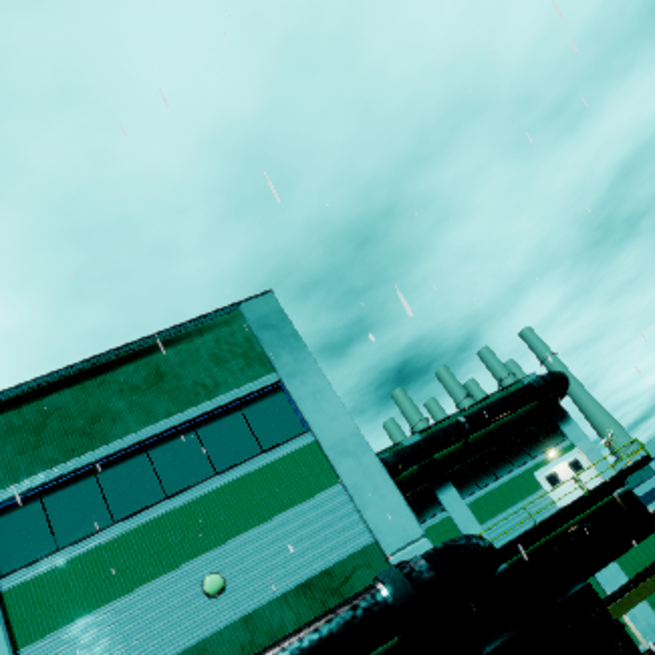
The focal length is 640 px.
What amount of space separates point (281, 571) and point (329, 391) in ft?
14.1

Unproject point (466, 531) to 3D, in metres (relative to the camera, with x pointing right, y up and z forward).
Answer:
(6.65, -9.73, 30.02)

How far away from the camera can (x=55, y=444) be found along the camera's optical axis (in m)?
14.8

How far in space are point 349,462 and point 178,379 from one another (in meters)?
4.67

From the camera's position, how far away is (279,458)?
14.8 metres

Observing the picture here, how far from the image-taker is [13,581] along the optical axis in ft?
42.8

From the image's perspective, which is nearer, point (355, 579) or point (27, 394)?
point (355, 579)

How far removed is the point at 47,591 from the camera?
42.5 feet

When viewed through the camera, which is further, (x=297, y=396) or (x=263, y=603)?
(x=297, y=396)

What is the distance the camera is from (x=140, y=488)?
14.4 metres

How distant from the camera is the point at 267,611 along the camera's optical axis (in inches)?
508

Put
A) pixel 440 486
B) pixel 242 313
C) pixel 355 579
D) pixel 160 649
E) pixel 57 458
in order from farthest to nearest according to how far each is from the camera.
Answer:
1. pixel 440 486
2. pixel 242 313
3. pixel 57 458
4. pixel 355 579
5. pixel 160 649

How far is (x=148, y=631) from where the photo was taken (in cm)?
1260

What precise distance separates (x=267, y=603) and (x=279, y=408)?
178 inches

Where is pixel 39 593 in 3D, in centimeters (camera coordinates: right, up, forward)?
(-561, -526, 1294)

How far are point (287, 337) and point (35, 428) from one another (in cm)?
613

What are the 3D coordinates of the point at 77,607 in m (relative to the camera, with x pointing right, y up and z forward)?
(-4.83, -5.50, 12.82)

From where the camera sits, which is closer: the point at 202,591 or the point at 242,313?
the point at 202,591

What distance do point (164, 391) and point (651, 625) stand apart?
682 inches

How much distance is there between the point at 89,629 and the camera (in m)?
12.6

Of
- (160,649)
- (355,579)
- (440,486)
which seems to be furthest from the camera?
(440,486)

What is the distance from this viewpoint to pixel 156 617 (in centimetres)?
1276

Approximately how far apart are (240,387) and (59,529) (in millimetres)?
4896
